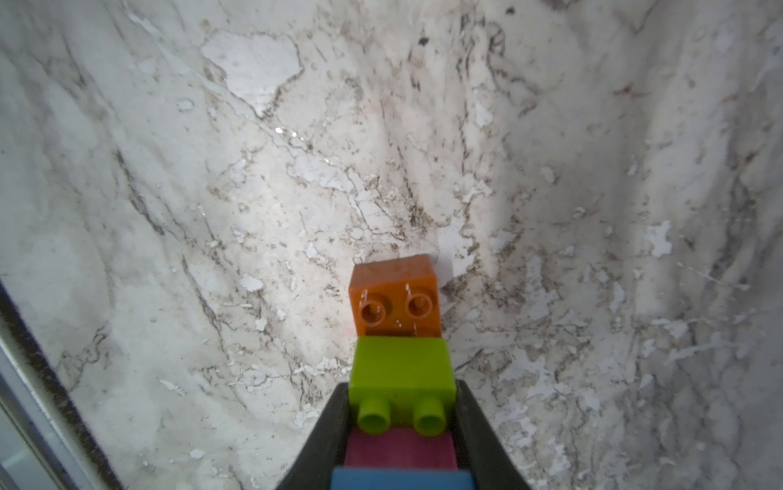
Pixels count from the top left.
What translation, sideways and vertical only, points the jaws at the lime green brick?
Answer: 3 mm to the right, 16 mm up.
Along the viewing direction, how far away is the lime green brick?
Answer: 82 mm.
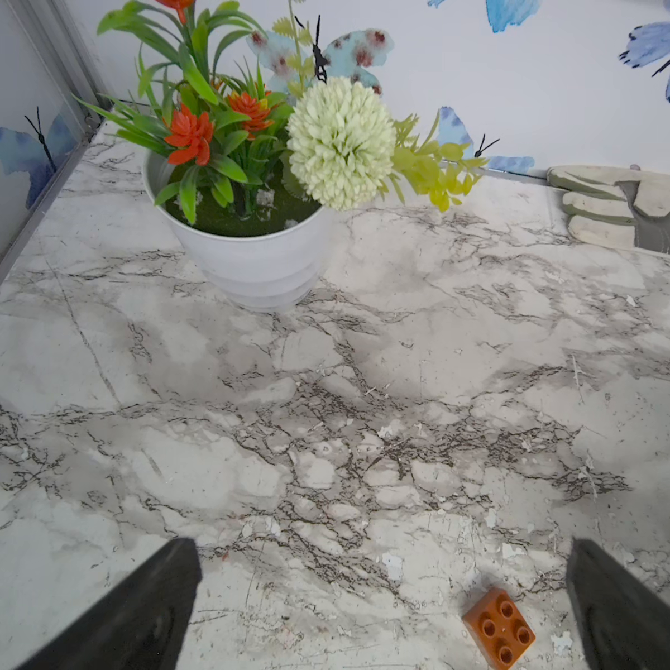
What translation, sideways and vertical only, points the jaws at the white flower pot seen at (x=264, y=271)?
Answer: 77 mm to the left, 11 mm up.
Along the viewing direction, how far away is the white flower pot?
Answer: 262 mm.
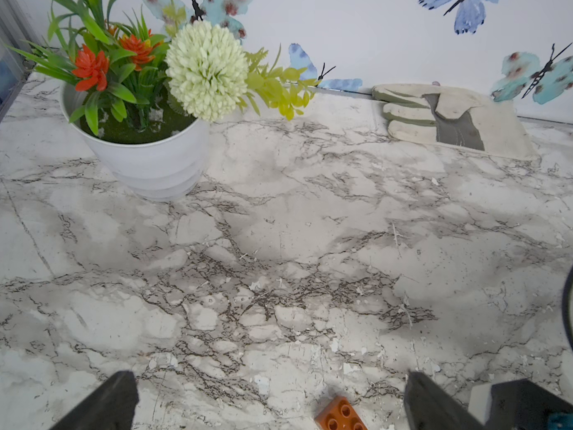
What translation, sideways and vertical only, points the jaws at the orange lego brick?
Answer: 67 mm to the right, 169 mm down.
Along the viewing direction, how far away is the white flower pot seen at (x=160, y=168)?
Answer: 259 mm.
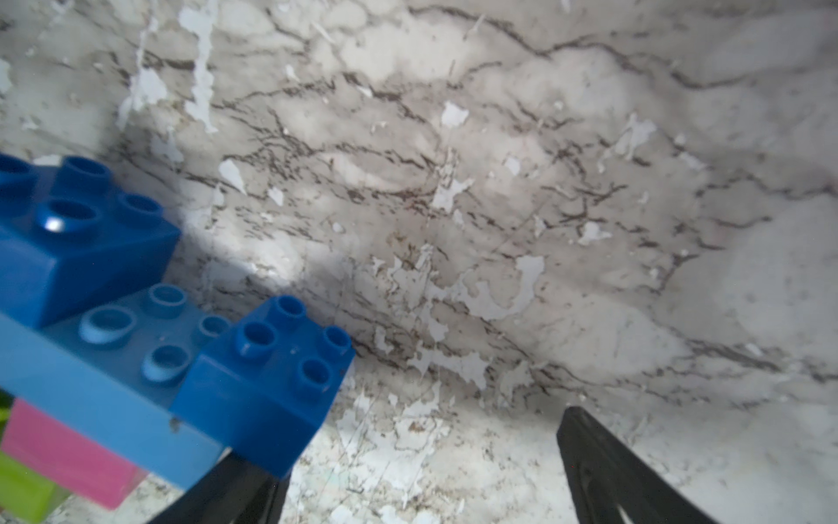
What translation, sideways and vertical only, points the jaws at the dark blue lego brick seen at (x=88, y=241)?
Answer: 79 mm to the left, 61 mm up.
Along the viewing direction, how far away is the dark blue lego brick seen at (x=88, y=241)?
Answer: 69 mm.
